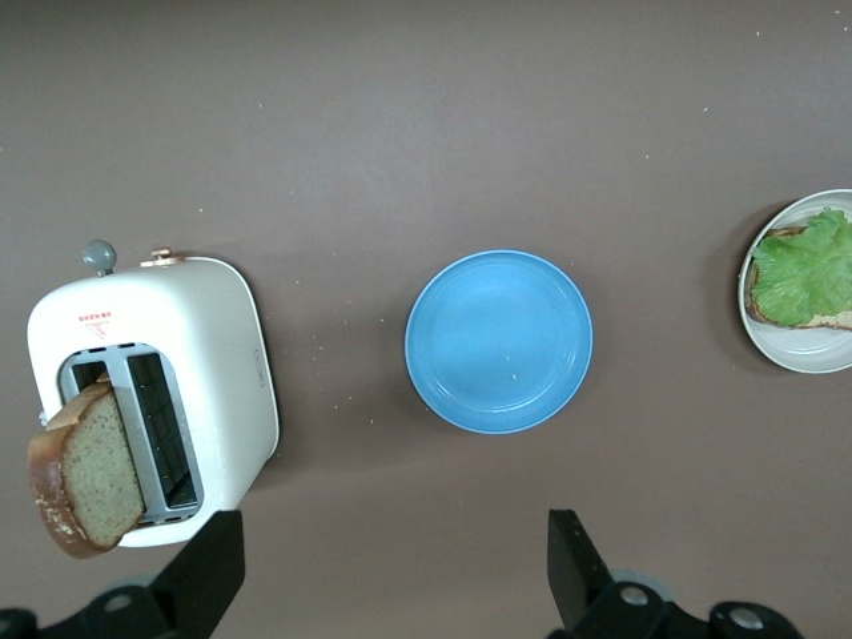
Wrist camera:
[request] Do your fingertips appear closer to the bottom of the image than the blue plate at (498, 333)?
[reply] Yep.
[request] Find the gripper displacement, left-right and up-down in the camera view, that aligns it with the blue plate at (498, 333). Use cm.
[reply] right 8.3 and up 1.9
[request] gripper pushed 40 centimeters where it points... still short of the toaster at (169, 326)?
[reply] Nope.
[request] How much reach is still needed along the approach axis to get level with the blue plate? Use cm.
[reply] 39.4
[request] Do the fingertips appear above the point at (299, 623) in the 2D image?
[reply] Yep.
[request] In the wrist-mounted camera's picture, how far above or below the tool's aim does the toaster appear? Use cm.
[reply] up 4.1
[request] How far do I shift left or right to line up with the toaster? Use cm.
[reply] left 18.6
